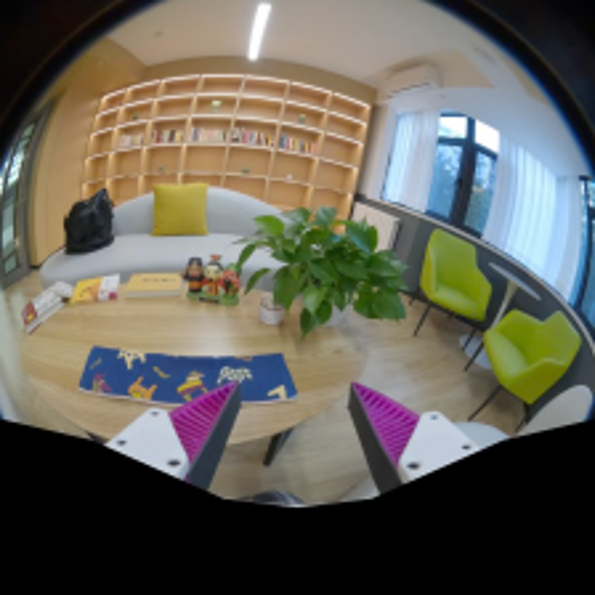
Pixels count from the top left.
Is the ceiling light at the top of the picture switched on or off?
The ceiling light is switched on.

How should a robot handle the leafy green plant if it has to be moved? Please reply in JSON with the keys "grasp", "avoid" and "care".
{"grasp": "hold the container beneath the foliage", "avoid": "pulling on the leaves or stems", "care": "keep it upright and move it slowly"}

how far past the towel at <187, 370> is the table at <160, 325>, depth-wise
~4.1 in

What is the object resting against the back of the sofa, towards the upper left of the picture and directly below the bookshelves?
A yellow cushion

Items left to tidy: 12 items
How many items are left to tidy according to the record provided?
There are 12 items left to tidy.

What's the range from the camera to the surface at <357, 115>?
~98.7 in

